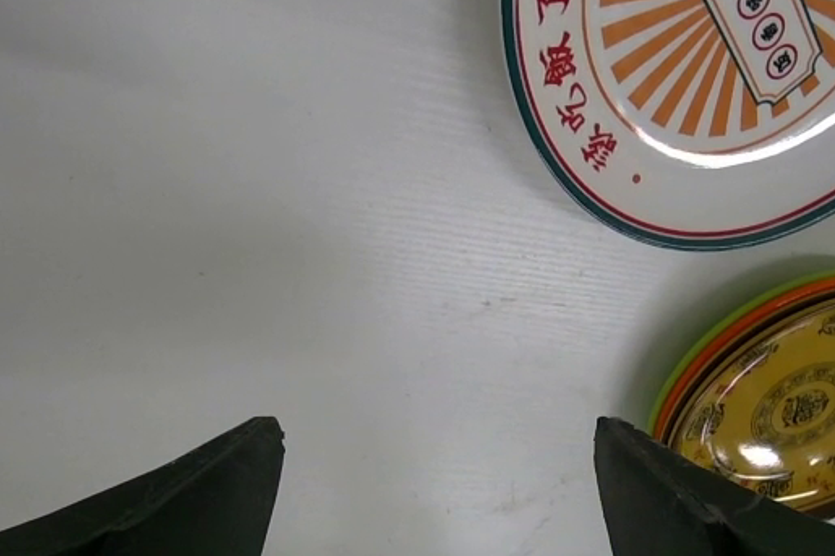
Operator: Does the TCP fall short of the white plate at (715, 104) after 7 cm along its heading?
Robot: yes
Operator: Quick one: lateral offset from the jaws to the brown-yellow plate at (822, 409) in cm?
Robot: right: 18.5
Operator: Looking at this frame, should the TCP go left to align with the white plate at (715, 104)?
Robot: no
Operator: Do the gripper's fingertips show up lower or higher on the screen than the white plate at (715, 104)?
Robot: lower
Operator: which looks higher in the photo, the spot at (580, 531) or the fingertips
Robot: the fingertips
